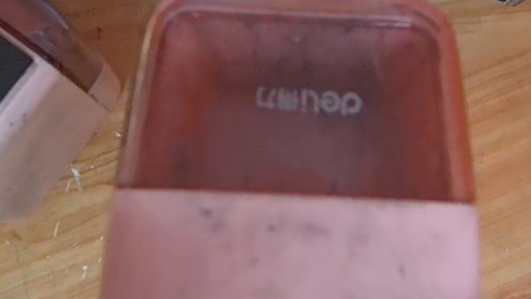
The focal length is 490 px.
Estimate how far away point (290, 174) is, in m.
0.07
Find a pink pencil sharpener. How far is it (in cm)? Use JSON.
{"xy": [348, 188], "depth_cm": 6.5}
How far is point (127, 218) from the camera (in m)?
0.06
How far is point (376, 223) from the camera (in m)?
0.06
